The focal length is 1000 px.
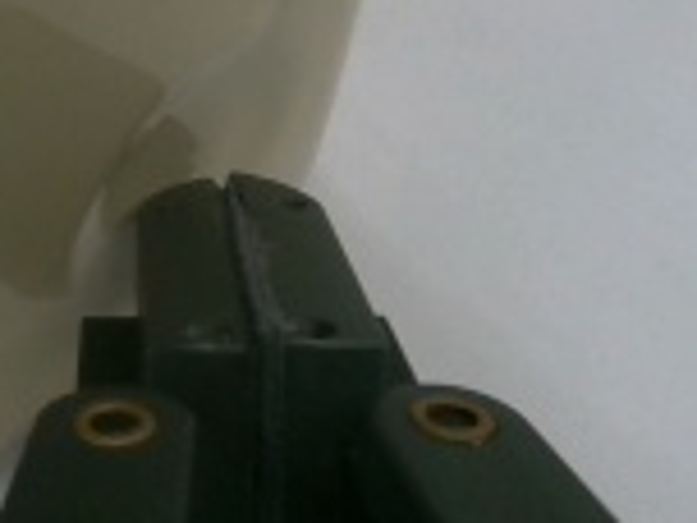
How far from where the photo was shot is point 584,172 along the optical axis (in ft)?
0.522

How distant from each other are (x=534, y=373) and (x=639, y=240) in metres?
0.028

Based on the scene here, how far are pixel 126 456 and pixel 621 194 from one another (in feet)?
0.356

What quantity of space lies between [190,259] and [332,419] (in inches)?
0.87

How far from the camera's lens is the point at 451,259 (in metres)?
0.147

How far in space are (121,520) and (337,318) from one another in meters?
0.029

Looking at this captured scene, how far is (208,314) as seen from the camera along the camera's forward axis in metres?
0.083

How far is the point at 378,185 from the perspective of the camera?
0.152 metres

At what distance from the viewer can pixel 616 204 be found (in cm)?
15.7

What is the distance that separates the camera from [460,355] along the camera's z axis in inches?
5.49

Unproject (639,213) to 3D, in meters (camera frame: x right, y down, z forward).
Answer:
(0.041, -0.007, 0.157)

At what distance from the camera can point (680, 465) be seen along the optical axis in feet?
0.451

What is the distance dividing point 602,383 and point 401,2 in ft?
0.232

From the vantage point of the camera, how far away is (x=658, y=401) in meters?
0.142

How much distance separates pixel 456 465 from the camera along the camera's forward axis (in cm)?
7.0

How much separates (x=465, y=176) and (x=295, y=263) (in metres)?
0.067

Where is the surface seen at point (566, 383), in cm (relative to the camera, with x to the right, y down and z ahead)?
(2.7, 1.6, 14.0)

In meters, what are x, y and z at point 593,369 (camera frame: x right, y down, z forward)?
(0.031, 0.014, 0.142)
